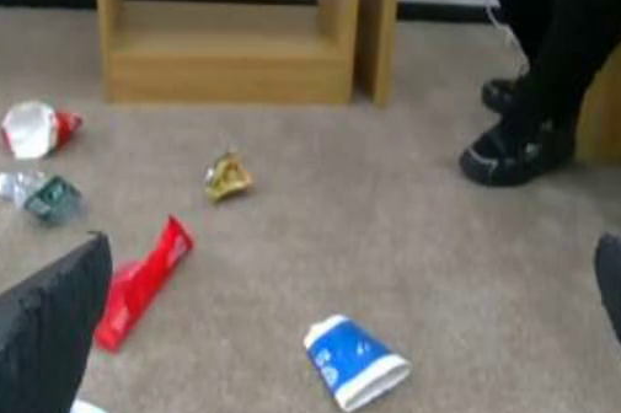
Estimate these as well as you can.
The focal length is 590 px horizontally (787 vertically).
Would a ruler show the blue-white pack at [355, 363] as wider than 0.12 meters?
No.
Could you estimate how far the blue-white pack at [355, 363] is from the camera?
0.77 meters.
